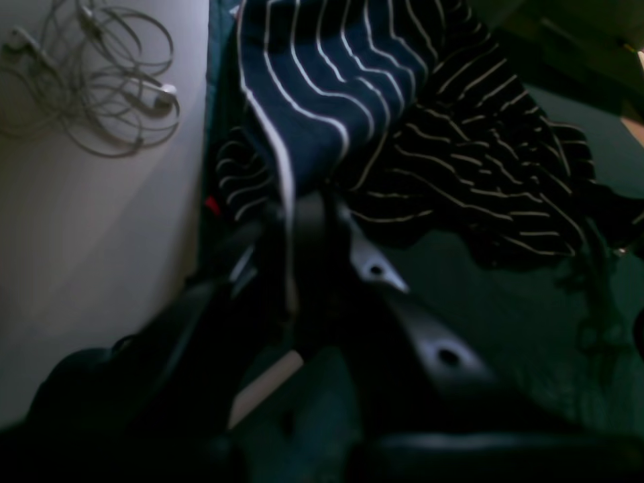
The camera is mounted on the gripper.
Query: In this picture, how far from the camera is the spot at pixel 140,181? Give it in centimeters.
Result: It's 28.9 cm away.
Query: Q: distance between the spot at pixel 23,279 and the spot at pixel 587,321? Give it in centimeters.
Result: Best guess: 63.0 cm.
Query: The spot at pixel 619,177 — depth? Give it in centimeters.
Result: Its depth is about 67.0 cm.
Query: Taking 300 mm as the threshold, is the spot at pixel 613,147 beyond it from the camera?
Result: yes
